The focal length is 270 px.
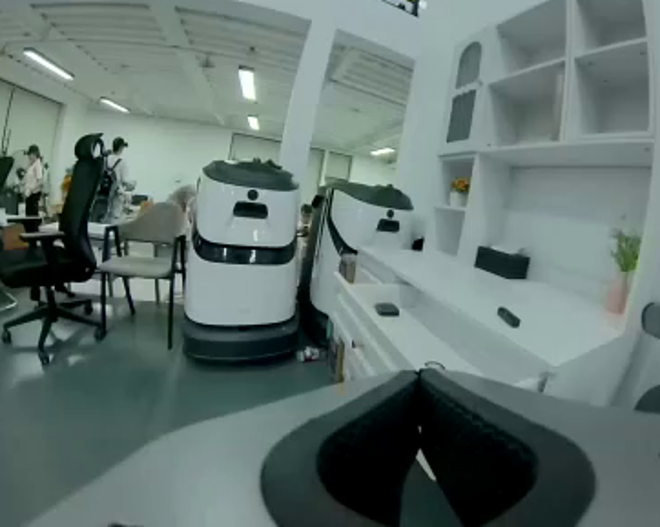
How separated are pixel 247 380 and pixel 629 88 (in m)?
2.122

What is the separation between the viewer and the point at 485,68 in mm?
906

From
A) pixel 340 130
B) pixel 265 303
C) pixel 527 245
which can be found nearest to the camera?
pixel 527 245

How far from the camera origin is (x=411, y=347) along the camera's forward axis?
65.4 cm

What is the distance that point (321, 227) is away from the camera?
5.966 ft

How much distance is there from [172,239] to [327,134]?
11.550ft

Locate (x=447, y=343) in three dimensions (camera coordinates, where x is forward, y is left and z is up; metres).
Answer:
(0.671, -0.301, -0.221)

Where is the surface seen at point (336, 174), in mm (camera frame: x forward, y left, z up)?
(4773, -70, 1568)

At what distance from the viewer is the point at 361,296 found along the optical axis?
867 mm

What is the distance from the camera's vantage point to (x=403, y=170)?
212.7 cm

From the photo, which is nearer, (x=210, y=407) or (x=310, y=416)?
(x=310, y=416)

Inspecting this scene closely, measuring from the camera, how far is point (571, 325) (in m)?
0.479

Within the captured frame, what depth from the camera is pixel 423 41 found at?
1.926 metres

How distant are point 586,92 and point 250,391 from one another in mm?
1906

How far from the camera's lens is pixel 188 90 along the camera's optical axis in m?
4.228

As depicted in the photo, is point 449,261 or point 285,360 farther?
point 285,360

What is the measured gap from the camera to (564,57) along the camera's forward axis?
0.541 metres

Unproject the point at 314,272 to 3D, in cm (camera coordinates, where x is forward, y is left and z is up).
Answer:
(186.5, 10.3, -6.0)

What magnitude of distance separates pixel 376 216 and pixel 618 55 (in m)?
1.376

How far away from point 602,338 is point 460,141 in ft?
3.294

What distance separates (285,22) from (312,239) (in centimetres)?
184.5

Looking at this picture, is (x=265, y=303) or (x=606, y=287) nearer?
(x=606, y=287)

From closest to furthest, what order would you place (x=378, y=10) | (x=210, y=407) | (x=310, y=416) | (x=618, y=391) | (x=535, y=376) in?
(x=310, y=416) → (x=535, y=376) → (x=618, y=391) → (x=210, y=407) → (x=378, y=10)
